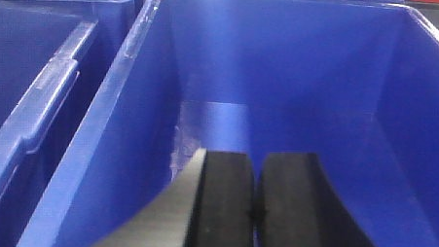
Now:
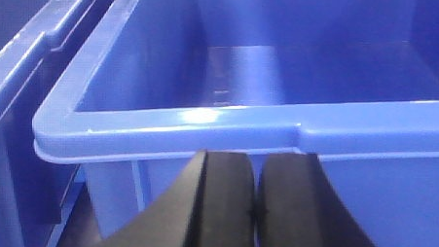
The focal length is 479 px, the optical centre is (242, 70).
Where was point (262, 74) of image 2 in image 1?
[232, 139]
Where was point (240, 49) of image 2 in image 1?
[214, 105]
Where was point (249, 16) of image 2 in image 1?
[226, 76]
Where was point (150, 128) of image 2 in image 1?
out of view
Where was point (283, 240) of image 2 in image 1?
on the gripper
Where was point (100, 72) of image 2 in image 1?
[73, 203]
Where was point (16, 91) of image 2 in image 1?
out of view
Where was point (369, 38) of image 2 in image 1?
[338, 108]
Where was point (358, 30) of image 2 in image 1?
[329, 100]
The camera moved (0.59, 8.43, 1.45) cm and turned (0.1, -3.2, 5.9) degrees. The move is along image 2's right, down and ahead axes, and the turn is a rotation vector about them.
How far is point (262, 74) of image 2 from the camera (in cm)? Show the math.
Same point in image 1: (232, 139)
Lens distortion: small
Corrected for the turn = (232, 139) rotated by (-0.1, 3.2, -5.9) degrees = (266, 139)
Shift in y = 139 - 74 = 65 px
Pixels from centre = 139 - 70 = 69 px
Depth = (focal length * move down - pixels from centre * move ahead) / shift = (479 * 8.43 - 69 * 1.45) / 65 = (4037.97 - 100.05) / 65 = 3937.92 / 65 = 60.6 cm
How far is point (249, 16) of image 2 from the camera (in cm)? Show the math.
Same point in image 1: (226, 76)
Lens distortion: small
Corrected for the turn = (226, 76) rotated by (-0.1, 3.2, -5.9) degrees = (253, 77)
Shift in y = 77 - 16 = 61 px
Pixels from centre = 77 - 70 = 7 px
Depth = (focal length * move down - pixels from centre * move ahead) / shift = (479 * 8.43 - 7 * 1.45) / 61 = (4037.97 - 10.15) / 61 = 4027.82 / 61 = 66.0 cm
